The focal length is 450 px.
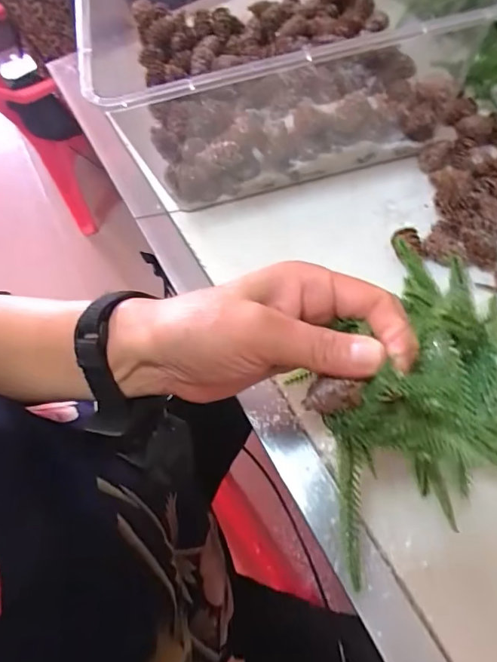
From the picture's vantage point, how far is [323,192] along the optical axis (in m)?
0.40

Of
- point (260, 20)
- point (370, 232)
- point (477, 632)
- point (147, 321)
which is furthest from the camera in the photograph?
point (260, 20)

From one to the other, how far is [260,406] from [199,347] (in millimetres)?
140

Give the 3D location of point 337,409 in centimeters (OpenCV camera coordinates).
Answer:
(4.2, 3.4, 21.4)

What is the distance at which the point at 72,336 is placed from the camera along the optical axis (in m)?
0.26

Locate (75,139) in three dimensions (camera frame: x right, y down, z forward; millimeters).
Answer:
(-415, -467, 1054)

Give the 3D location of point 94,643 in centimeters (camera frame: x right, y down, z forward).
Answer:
(-7.9, 16.0, 27.2)

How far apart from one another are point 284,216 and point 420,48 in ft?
0.90

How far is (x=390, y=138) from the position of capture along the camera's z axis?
0.38 metres

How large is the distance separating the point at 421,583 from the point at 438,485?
5.3 cm

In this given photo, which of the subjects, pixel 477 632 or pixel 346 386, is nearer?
pixel 346 386

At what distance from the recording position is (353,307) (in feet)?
0.71

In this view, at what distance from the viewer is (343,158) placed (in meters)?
0.38

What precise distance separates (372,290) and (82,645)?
0.780 feet

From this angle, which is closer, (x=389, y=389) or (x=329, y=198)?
(x=389, y=389)

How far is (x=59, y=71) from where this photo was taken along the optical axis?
0.53 meters

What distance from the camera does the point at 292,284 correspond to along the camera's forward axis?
21.2 cm

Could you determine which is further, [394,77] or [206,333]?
[394,77]

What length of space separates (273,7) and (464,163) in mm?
281

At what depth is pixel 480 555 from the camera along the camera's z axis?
0.28m

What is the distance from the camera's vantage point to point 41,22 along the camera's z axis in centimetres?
84.8

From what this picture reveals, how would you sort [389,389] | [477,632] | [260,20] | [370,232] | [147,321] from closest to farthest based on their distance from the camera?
1. [389,389]
2. [147,321]
3. [477,632]
4. [370,232]
5. [260,20]

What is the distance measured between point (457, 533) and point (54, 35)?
1.09 meters
